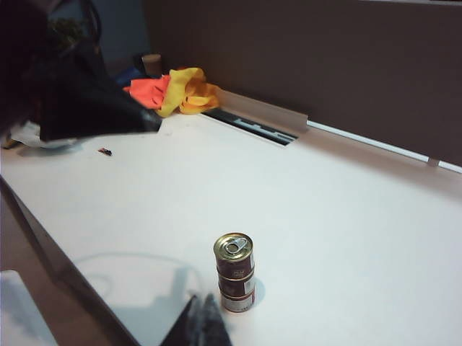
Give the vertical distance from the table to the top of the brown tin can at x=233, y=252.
About 0.107 m.
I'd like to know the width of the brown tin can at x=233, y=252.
About 0.048 m.
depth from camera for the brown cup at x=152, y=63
About 1.281 m.
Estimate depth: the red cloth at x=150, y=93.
About 1.065 m.
